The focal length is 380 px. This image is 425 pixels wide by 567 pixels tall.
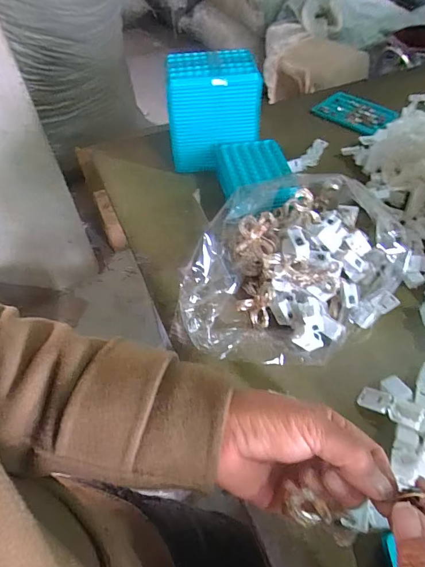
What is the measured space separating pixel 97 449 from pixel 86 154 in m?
1.21

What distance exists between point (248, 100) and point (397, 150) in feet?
0.73

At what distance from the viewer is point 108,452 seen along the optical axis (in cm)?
24.4

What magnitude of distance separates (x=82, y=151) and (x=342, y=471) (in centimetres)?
128.6

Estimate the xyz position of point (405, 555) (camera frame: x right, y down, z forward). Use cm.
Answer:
(9.6, 13.5, 19.0)

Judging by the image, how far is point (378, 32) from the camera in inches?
63.14

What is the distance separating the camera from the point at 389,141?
0.56 m

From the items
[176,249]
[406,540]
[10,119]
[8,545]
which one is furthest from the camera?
[10,119]

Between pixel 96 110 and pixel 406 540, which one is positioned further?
pixel 96 110

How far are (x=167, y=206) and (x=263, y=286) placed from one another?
0.726 ft

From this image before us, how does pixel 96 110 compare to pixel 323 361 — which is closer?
pixel 323 361

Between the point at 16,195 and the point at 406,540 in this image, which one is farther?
the point at 16,195

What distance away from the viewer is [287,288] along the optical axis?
412mm

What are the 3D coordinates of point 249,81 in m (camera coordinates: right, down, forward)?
(0.049, -0.265, 0.502)

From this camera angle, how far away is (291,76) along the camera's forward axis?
146.0 cm

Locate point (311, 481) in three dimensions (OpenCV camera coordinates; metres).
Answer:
(0.060, 0.120, 0.232)

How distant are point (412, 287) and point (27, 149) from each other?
0.93 meters

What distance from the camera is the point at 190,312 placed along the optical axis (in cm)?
38.8

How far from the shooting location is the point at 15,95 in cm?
86.0

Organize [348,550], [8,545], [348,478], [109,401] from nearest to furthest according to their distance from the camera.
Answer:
[8,545] < [348,478] < [109,401] < [348,550]

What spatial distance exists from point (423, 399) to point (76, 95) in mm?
1420

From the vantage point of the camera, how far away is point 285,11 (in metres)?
1.62

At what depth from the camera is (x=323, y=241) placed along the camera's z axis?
395mm
